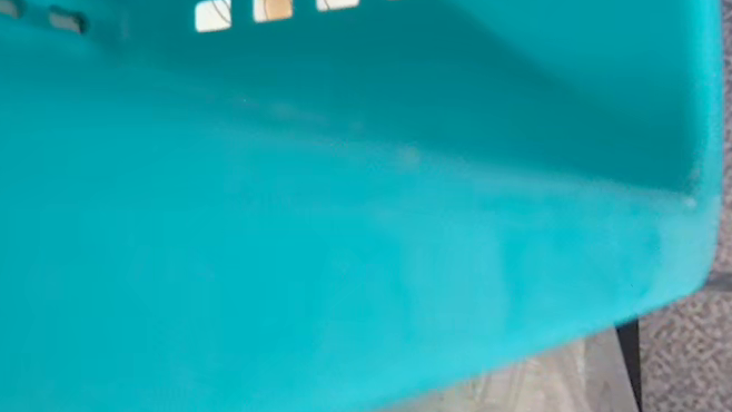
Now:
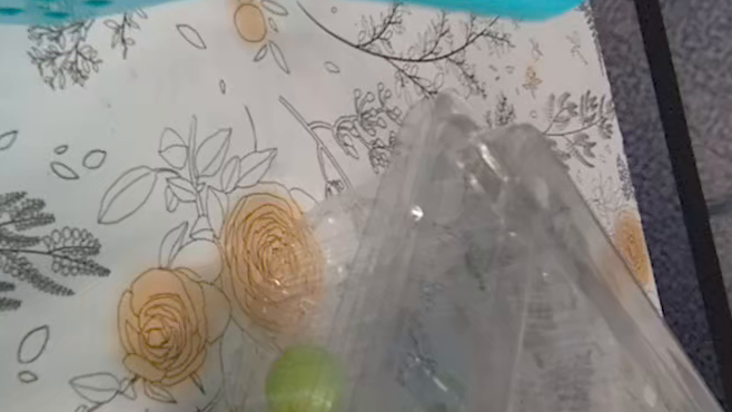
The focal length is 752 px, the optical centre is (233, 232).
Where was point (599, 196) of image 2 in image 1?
hidden
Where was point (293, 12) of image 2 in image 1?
hidden
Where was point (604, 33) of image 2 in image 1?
hidden
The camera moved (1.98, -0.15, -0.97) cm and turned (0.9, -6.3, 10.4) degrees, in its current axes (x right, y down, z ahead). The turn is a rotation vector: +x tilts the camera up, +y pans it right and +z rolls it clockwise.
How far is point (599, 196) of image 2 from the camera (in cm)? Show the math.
Same point in image 1: hidden, so can't triangulate
Estimated depth ≈ 36.5 cm
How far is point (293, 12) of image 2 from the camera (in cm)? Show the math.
Same point in image 1: hidden, so can't triangulate
Estimated depth ≈ 23.0 cm
